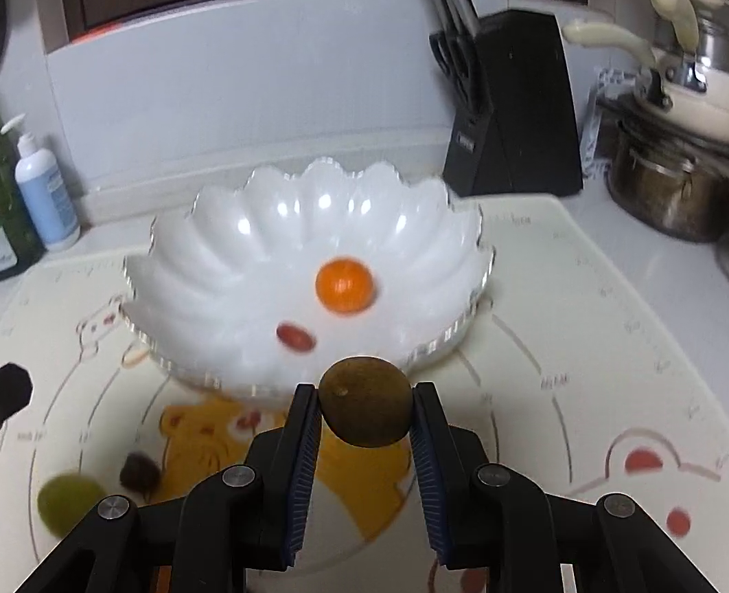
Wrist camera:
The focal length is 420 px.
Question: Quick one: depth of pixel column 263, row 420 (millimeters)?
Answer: 271 mm from the camera.

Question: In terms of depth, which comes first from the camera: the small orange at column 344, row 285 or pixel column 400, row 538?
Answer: It looks like pixel column 400, row 538 is nearer.

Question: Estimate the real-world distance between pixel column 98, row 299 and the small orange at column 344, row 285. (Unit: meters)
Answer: I get 0.264 m.

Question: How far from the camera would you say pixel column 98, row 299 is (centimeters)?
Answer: 37.3 cm or so.

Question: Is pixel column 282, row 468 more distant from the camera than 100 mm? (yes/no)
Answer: no

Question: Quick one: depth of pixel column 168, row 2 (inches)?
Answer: Maybe 15.9 in.

